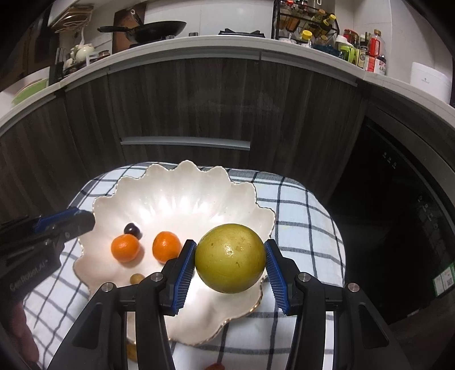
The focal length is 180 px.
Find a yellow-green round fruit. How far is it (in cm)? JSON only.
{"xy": [230, 257], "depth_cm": 9.3}
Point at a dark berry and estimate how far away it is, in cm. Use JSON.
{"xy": [132, 229], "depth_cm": 24.4}
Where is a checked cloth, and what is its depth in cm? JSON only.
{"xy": [298, 205], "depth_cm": 33.1}
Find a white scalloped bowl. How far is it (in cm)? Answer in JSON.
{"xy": [176, 196], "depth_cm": 30.9}
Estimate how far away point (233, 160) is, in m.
0.697
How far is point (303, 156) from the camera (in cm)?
64.3
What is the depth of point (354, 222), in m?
0.573
